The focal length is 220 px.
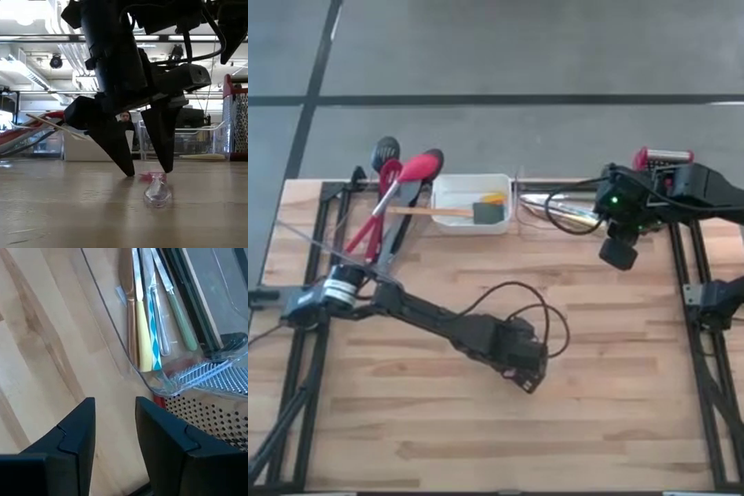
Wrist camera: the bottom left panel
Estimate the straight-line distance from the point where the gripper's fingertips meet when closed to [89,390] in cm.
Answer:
23.2

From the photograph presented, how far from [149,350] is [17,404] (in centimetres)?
20.9

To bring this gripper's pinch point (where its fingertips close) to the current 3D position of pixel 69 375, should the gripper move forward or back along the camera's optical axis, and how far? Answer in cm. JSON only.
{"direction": "forward", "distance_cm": 21.5}

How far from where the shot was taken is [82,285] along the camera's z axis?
0.330 metres

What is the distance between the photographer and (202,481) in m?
0.056

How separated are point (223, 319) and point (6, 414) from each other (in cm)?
38.7

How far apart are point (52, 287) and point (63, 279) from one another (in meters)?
0.020

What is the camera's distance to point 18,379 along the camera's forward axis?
0.300 meters

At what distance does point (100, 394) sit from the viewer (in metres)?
0.341

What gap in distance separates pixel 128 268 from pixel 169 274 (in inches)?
2.73

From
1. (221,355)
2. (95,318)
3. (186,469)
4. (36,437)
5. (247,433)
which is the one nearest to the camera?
(186,469)

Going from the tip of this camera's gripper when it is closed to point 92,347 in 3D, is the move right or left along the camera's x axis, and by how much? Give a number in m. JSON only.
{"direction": "left", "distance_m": 0.046}

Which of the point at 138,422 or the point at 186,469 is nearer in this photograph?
the point at 186,469

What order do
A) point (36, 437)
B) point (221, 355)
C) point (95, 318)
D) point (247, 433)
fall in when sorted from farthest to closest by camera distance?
point (221, 355)
point (95, 318)
point (36, 437)
point (247, 433)

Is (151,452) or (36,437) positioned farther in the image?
(36,437)

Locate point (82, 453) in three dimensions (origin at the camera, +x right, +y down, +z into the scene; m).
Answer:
(-0.012, 0.023, 0.063)

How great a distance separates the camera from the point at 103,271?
0.340 metres

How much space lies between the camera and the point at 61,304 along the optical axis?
0.319 m

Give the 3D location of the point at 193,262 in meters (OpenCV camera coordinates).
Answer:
(0.115, -0.183, 0.388)

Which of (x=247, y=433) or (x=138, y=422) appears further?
(x=247, y=433)

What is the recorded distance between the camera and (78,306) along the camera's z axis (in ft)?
1.076

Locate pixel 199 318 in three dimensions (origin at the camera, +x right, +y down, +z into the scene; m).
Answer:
(0.122, -0.088, 0.383)

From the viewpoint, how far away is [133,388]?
36.0 centimetres

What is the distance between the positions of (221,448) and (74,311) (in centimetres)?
30.2

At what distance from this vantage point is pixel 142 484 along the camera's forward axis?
0.367 meters

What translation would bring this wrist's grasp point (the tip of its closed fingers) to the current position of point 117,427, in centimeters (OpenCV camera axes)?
(-0.9, 6.8, 24.2)

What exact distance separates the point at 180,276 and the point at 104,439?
0.287 meters
